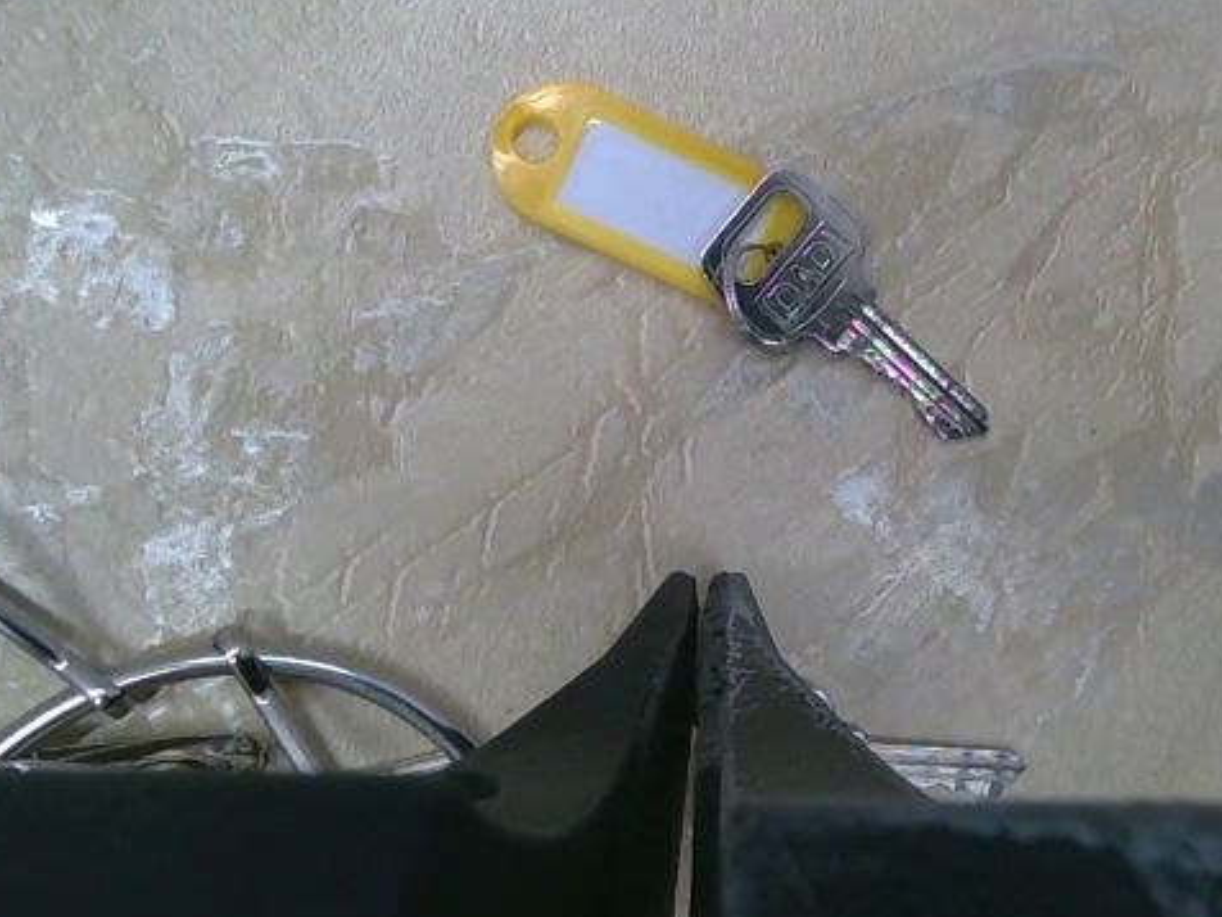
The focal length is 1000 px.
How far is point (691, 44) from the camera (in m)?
0.151
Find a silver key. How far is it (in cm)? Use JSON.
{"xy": [812, 294], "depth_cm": 15.1}
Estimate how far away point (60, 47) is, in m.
0.134
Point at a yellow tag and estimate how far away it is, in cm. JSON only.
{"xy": [607, 175], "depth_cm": 14.7}
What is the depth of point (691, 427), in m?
0.152
